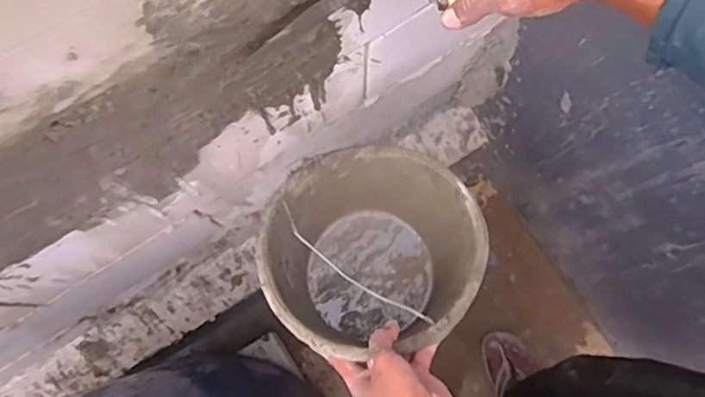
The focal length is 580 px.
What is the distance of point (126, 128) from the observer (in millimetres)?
499

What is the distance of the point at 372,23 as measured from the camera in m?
0.635

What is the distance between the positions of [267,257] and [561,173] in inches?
25.81

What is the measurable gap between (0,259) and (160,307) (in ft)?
1.889

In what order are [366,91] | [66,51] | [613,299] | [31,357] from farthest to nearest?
1. [613,299]
2. [31,357]
3. [366,91]
4. [66,51]

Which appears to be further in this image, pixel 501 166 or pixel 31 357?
pixel 501 166

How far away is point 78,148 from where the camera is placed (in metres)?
0.481

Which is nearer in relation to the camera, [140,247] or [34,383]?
[140,247]

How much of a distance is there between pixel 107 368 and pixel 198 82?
854mm

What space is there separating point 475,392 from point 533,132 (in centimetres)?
63.6

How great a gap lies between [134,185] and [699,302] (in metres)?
0.831

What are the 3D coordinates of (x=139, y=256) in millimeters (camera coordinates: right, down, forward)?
(-319, 87, 863)

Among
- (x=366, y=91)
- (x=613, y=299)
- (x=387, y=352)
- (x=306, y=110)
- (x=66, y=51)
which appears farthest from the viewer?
(x=613, y=299)

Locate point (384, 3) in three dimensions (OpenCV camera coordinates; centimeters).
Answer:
(3.5, -21.0, 62.4)

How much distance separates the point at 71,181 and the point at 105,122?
8.7 cm

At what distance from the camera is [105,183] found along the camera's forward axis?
569 mm

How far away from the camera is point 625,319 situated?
1156mm

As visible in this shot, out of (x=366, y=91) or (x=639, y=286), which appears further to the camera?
(x=639, y=286)

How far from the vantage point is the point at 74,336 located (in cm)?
104.9

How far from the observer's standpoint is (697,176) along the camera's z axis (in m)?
0.736

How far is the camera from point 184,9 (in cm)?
40.2

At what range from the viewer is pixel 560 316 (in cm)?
138.1

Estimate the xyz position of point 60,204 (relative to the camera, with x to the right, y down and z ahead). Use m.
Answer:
(-0.275, 0.005, 0.544)
